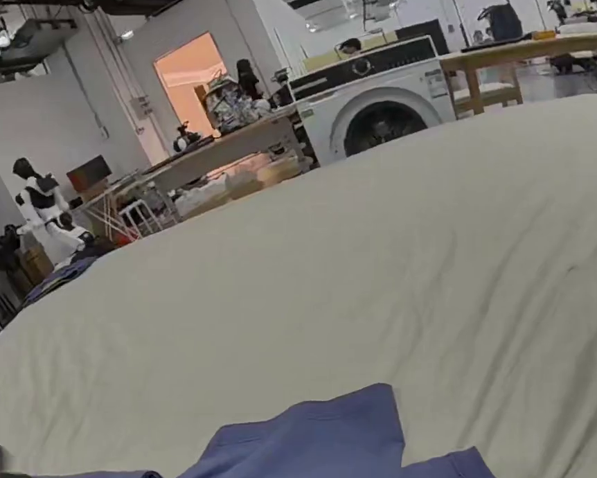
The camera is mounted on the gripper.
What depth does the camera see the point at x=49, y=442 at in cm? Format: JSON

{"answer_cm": 41}

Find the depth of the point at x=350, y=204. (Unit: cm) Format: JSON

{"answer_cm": 72}

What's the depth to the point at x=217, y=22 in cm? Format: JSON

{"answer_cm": 591}

